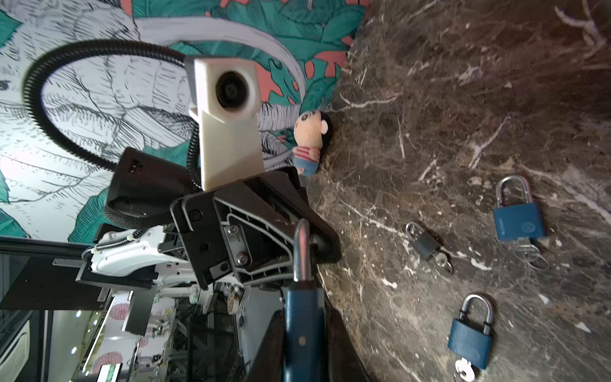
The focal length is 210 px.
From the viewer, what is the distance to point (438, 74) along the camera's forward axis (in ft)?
1.212

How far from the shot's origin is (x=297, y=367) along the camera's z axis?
0.062 meters

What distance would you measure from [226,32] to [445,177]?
1.991 ft

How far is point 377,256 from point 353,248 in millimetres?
63

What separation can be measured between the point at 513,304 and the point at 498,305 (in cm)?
1.4

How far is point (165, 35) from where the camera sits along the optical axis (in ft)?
1.695

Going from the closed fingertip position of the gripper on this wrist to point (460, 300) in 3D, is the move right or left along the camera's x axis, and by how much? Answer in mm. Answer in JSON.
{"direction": "right", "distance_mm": 204}

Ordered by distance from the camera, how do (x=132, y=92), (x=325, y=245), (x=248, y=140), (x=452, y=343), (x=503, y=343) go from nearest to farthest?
(x=325, y=245) → (x=248, y=140) → (x=503, y=343) → (x=452, y=343) → (x=132, y=92)

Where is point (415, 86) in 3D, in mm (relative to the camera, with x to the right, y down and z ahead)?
(212, -198, 404)

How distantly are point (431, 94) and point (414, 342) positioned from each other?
37.6 centimetres

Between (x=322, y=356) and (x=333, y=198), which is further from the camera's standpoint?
(x=333, y=198)

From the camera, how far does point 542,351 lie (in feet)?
0.685

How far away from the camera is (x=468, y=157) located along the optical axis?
30.2 centimetres

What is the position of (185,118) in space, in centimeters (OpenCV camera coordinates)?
(-33.3, -21.1, 60.4)

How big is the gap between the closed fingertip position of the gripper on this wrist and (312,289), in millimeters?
25

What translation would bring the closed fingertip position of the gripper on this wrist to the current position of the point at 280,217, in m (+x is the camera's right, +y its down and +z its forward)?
(-0.011, -0.041, 0.020)

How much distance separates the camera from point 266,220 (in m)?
0.114

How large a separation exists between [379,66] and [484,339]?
512 millimetres

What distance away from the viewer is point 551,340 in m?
0.205

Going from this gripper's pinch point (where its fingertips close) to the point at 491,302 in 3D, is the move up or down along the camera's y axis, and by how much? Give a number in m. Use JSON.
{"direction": "down", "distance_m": 0.063}

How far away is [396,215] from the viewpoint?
0.382m

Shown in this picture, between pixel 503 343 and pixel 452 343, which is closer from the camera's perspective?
pixel 503 343

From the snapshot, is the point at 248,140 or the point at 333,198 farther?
the point at 333,198

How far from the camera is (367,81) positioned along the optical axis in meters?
0.528

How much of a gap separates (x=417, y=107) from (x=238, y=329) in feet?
3.170

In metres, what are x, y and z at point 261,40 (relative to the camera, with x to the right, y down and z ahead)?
(-0.116, -0.410, 0.594)

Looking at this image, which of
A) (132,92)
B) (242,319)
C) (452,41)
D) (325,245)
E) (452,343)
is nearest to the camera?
(325,245)
